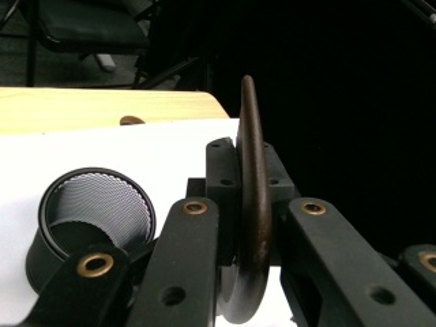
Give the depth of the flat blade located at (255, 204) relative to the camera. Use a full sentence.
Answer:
The distance from the camera to the flat blade located at (255, 204) is 3.1 in.
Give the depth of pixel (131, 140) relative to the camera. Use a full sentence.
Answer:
The distance from the camera to pixel (131, 140) is 17.0 in.
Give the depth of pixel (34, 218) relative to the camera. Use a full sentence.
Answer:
The distance from the camera to pixel (34, 218) is 11.7 in.
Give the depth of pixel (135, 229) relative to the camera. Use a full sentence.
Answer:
The distance from the camera to pixel (135, 229) is 10.8 in.
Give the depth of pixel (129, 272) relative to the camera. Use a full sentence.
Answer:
The distance from the camera to pixel (129, 272) is 2.4 in.
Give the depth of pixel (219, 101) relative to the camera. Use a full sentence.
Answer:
The distance from the camera to pixel (219, 101) is 60.8 in.
